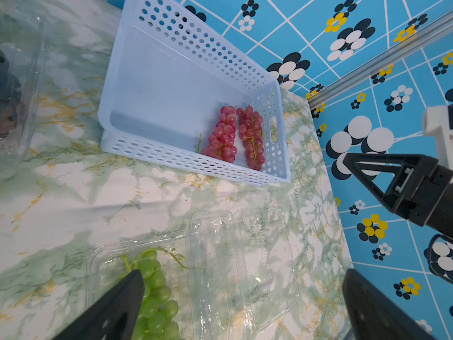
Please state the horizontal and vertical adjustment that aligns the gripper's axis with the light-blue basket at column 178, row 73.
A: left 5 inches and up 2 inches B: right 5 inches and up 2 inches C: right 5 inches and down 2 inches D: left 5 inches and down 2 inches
A

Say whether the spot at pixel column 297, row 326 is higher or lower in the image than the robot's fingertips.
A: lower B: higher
A

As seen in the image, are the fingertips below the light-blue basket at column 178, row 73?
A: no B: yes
B

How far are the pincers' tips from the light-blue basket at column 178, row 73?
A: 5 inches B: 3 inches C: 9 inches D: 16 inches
D

